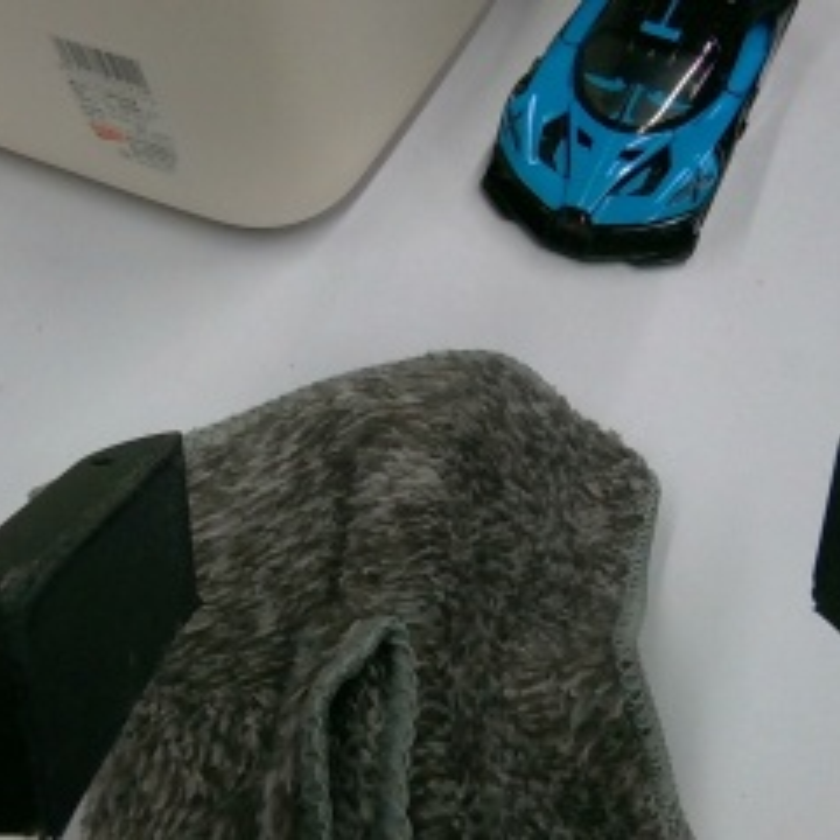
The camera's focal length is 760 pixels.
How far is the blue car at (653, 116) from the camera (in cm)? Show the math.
True span ≈ 6.5 cm
Edges: (533, 67), (730, 149)
Span in pixels = √((730 - 533)² + (149 - 67)²) = 213 px
Distance from the camera = focal length · true span / span in pixels = 760 · 6.5 / 213 = 23.2 cm
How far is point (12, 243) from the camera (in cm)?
23.1
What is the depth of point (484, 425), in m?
0.15
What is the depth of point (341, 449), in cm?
14.8
